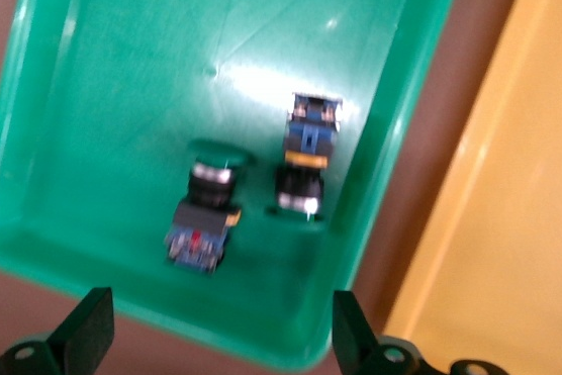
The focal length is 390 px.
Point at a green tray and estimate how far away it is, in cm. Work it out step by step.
Pixel: (129, 36)
Endpoints: (15, 13), (399, 150)
Size in the image = √((399 − 15)² + (150 − 13)²) = 408 px
Physical size ≈ 25.0 cm
Distance from the camera = focal length × physical size / size in the image = 390 × 25.0 / 408 = 23.9 cm
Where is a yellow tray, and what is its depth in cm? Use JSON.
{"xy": [524, 217], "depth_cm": 24.3}
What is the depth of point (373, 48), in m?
0.24
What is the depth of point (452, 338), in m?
0.26
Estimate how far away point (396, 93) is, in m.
0.23
